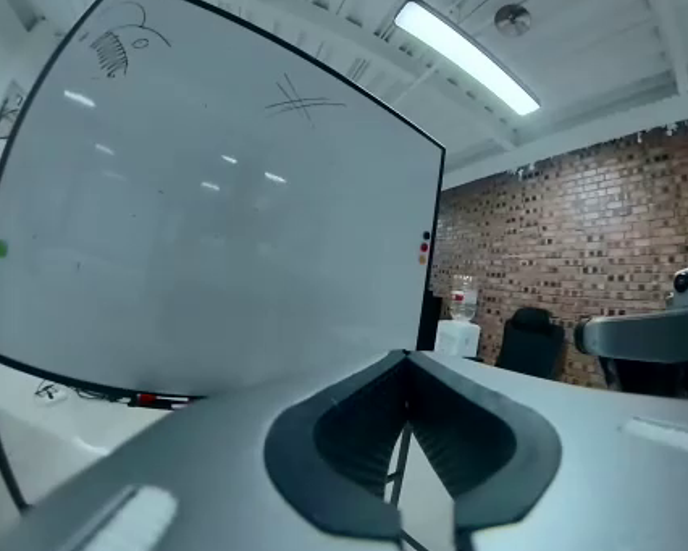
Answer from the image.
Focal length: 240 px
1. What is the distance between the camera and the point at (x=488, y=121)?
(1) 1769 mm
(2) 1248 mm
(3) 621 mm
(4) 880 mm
(1) 1769 mm
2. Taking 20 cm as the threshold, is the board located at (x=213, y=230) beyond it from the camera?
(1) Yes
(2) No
(1) Yes
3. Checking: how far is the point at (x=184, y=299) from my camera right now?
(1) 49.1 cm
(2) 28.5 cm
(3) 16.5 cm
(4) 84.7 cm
(1) 49.1 cm
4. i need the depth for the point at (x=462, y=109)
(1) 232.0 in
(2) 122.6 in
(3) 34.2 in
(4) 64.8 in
(4) 64.8 in
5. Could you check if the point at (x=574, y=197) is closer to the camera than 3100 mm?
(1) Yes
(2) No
(1) Yes
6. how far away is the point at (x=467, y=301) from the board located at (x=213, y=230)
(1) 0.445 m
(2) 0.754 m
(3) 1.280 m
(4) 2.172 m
(4) 2.172 m
